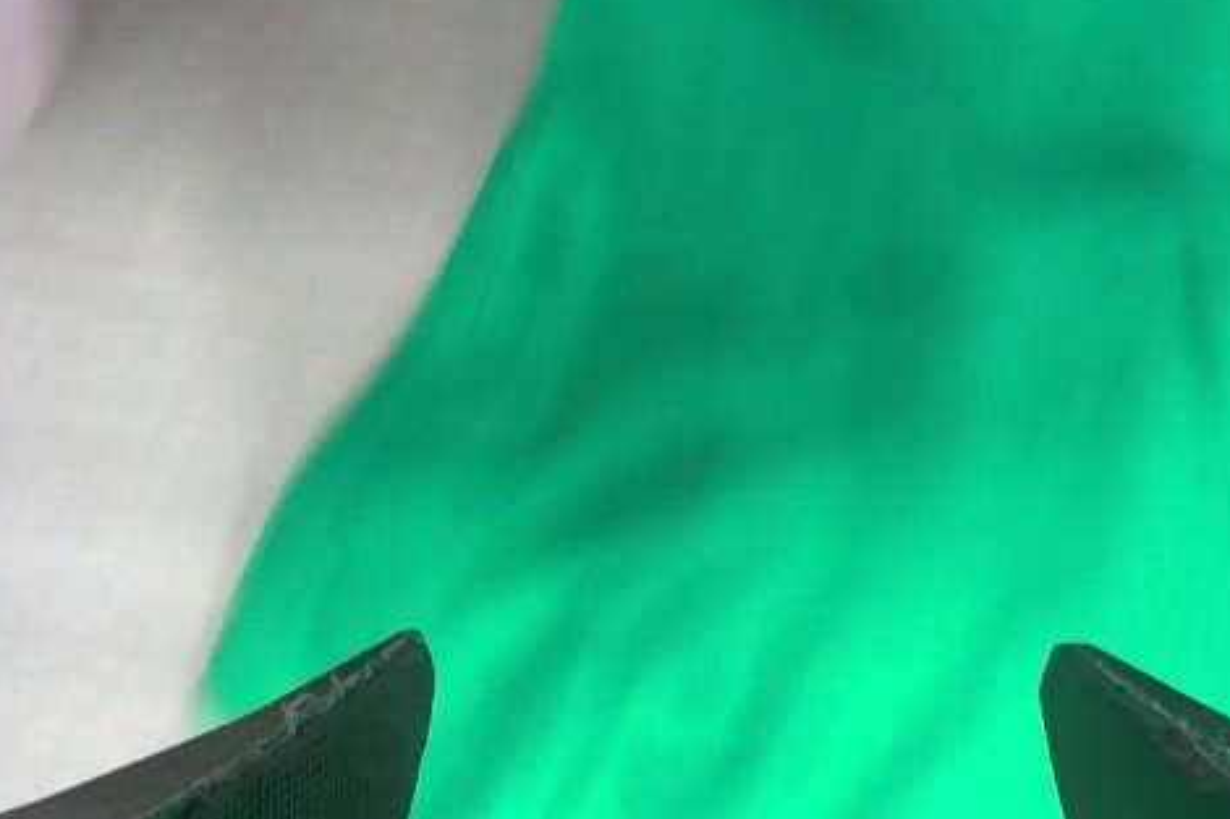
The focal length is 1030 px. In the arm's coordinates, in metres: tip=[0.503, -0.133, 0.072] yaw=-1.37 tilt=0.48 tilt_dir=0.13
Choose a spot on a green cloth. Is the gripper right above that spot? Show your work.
Green cloth: pixel (951, 291)
Where the gripper would land: (740, 535)
Offset right in the image ≈ 0.037 m
Offset up in the image ≈ 0.045 m
Image right, in the arm's axes = (cos(yaw), sin(yaw)) = (cos(-1.37), sin(-1.37)) = (0.199, -0.980)
Image up, in the arm's axes = (-sin(yaw), cos(yaw)) = (0.980, 0.199)
Move = offset right × image right + offset up × image up = 0.037 × (0.199, -0.980) + 0.045 × (0.980, 0.199) = (0.051, -0.027) m
Target = tip + move = (0.503, -0.133) + (0.051, -0.027) = (0.554, -0.160) m
Distance to move = √(0.051² + (-0.027)²) = 0.058 m
Lined up (within 0.02 m)? 0.058 ≥ 0.02, so no
